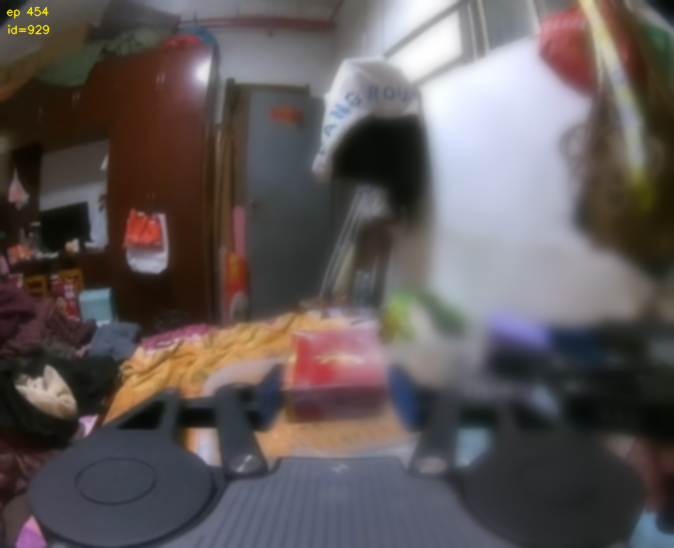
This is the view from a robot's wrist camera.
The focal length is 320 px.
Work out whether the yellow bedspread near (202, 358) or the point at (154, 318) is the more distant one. It would be the point at (154, 318).
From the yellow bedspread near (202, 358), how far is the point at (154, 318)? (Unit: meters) About 1.48 metres.
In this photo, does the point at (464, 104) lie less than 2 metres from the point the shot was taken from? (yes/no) yes
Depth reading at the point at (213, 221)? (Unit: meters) Maybe 2.36 metres.
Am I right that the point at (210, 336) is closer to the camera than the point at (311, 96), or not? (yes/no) yes
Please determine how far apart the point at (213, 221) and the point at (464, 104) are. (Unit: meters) About 2.04 metres, straight-line.
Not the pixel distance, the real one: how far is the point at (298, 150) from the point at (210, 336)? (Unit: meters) It comes to 1.89 metres.
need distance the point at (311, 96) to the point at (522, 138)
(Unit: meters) It comes to 2.32 metres.
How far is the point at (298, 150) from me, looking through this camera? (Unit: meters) Its depth is about 2.43 metres.
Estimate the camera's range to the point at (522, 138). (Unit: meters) It's roughly 0.74 metres from the lens.
